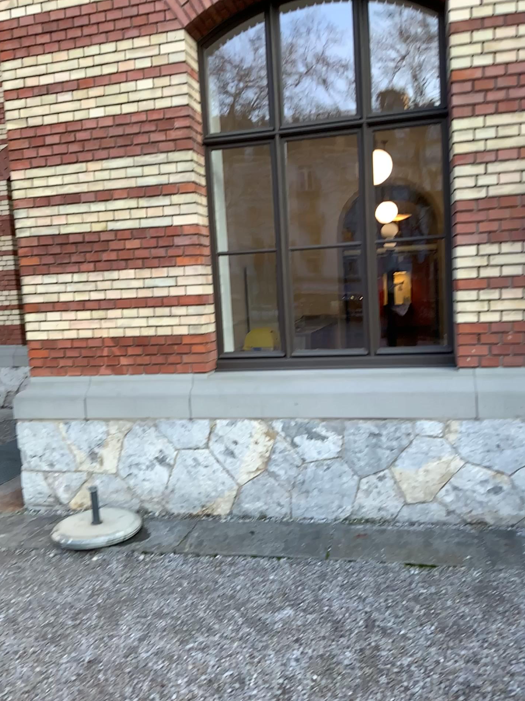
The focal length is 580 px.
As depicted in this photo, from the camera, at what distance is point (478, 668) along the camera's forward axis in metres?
2.42

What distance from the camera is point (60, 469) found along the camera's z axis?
4.42 metres

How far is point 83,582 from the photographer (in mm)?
3364

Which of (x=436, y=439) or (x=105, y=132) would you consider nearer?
(x=436, y=439)

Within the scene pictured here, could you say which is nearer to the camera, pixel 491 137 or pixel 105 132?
pixel 491 137

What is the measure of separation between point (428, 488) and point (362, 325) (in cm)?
119

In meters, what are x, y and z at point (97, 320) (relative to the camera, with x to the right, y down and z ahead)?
(-1.23, -0.23, 4.34)

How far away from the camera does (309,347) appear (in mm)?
4255

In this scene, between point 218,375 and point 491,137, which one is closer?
point 491,137

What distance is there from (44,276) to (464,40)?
3.28 m

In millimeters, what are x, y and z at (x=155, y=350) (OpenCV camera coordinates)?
(-787, 0, 4280)

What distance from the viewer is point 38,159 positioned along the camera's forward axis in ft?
14.1

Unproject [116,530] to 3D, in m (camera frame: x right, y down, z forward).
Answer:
(-0.97, 1.19, 3.90)

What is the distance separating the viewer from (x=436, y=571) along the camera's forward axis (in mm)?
3217

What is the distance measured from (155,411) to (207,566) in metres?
1.19

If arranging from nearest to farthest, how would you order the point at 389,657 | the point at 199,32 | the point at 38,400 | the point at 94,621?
the point at 389,657 → the point at 94,621 → the point at 199,32 → the point at 38,400

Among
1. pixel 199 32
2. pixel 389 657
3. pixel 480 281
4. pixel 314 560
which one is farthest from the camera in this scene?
pixel 199 32

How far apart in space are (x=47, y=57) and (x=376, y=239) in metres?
2.71

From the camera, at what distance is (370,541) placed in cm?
364

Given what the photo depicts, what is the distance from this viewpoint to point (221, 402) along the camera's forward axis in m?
4.08

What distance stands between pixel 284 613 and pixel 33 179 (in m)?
3.43

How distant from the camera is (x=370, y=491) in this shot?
12.8 ft

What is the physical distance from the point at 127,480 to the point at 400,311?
7.63ft
